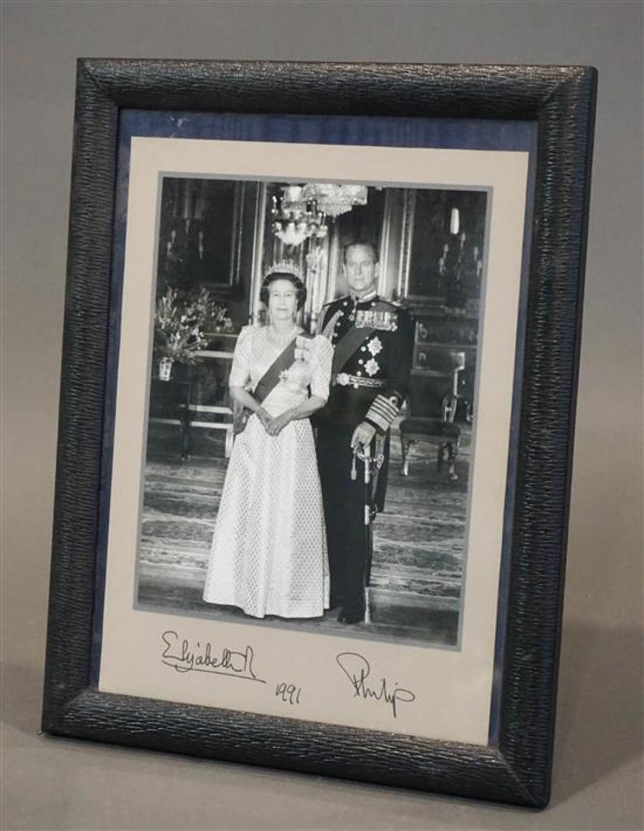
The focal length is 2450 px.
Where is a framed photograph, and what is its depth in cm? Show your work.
Pixel: (322, 418)
Edges: (306, 767), (331, 64)
Span in the image = sqrt((331 - 306)^2 + (767 - 64)^2) = 703 px
Real span ≈ 34.1 cm
Depth = focal length * real span / span in the image = 2450 * 34.1 / 703 = 118.8 cm
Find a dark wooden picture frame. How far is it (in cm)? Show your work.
Pixel: (536, 419)
Edges: (326, 773), (346, 65)
Span in the image = sqrt((346 - 326)^2 + (773 - 65)^2) = 708 px
Real span ≈ 33.9 cm
Depth = focal length * real span / span in the image = 2450 * 33.9 / 708 = 117.3 cm
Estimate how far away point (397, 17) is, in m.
1.438
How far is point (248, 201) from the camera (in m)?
1.190
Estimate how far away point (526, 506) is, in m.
1.159
